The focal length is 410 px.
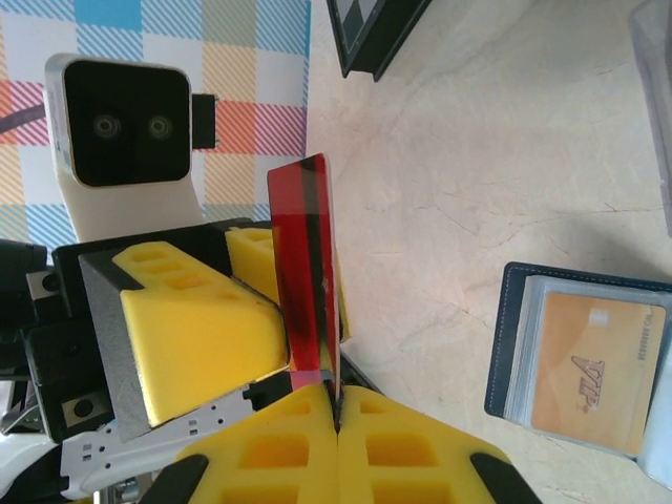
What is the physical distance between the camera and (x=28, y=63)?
58.1cm

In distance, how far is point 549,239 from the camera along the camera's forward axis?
0.906ft

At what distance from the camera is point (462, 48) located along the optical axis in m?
0.34

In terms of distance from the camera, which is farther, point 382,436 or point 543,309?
point 543,309

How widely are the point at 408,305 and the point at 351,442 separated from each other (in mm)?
382

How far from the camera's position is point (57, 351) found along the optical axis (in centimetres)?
13.5

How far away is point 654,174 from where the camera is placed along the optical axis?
216 mm

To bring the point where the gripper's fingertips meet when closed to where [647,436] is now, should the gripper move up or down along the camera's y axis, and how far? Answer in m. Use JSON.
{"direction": "down", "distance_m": 0.063}

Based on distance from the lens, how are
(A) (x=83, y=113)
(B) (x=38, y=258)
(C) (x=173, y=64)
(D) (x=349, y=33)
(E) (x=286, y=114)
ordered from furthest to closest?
(E) (x=286, y=114)
(C) (x=173, y=64)
(D) (x=349, y=33)
(B) (x=38, y=258)
(A) (x=83, y=113)

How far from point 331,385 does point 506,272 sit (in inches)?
7.63

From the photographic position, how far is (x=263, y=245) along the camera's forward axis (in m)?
0.14

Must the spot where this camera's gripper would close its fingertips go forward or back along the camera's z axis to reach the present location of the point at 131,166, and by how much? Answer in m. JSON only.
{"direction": "forward", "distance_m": 0.059}

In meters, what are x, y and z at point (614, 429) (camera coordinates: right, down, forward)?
(0.159, 0.099, 0.228)

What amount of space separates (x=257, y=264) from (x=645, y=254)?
0.21 m

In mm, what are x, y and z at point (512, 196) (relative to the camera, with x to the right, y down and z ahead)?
(134, -42, 304)

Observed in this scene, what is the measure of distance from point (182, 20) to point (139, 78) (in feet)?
2.00

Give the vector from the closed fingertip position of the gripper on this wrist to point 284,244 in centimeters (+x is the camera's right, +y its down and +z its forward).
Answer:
(-1.2, -3.7, 0.3)

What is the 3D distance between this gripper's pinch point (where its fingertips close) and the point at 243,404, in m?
0.42

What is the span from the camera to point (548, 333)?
0.768ft

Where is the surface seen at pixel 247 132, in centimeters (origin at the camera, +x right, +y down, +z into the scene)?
(-14.6, -21.1, 72.0)

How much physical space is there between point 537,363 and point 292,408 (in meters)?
0.21

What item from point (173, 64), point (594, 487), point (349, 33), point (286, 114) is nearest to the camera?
point (594, 487)

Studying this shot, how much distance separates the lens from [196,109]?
0.16 metres

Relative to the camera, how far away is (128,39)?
24.46 inches

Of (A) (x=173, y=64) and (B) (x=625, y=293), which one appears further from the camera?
(A) (x=173, y=64)

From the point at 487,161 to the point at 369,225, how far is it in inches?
8.13

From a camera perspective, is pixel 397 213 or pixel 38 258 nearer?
pixel 38 258
